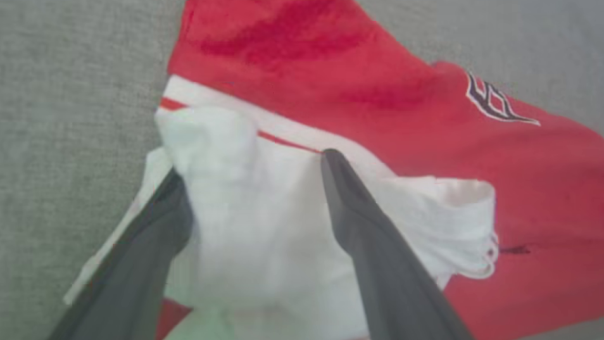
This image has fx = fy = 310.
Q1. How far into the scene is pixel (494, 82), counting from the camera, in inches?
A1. around 8.3 inches

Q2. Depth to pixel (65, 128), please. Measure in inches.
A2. around 3.9 inches

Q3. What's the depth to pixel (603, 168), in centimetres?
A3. around 23.6 centimetres

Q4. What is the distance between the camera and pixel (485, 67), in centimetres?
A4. around 21.1 centimetres

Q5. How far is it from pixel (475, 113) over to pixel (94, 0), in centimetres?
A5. around 19.4 centimetres

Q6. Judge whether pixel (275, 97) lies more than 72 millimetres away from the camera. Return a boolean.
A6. true

